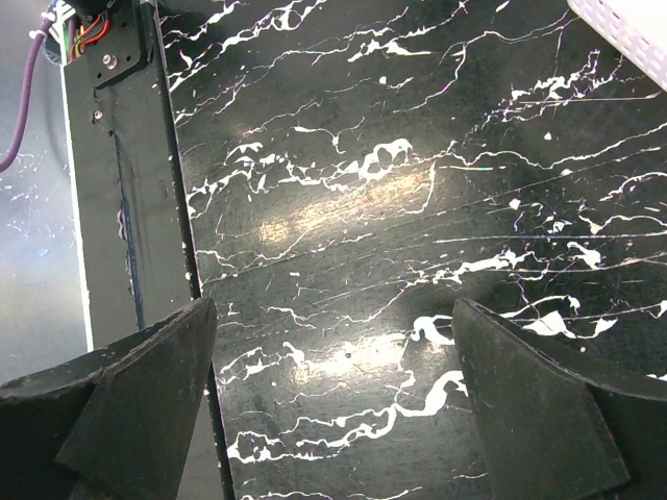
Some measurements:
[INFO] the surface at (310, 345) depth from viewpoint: 12.2 in
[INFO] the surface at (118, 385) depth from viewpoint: 3.3 in
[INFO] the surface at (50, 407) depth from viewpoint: 2.5 in
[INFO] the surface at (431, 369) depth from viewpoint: 10.8 in
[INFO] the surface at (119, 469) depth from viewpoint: 3.3 in
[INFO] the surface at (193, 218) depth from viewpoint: 14.2 in
